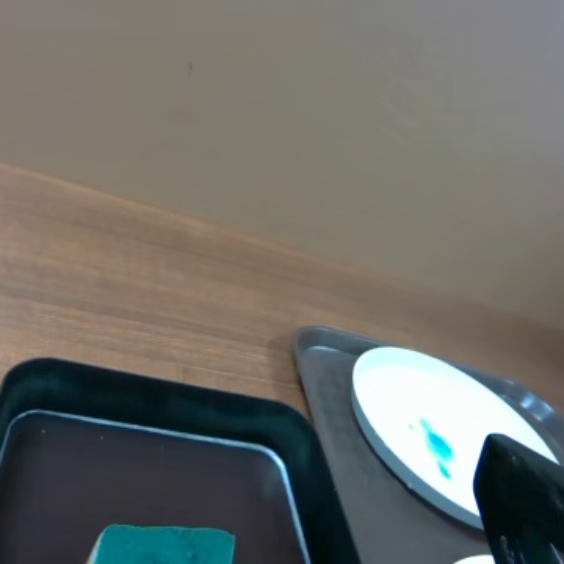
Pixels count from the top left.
**Question:** After spinning the image half a turn, is the white plate at (430, 414) on the left-hand side?
**Answer:** Yes.

**Question:** If the white plate at (430, 414) were shoved to the right across the picture, would it head toward the edge or the middle?
**Answer:** The edge.

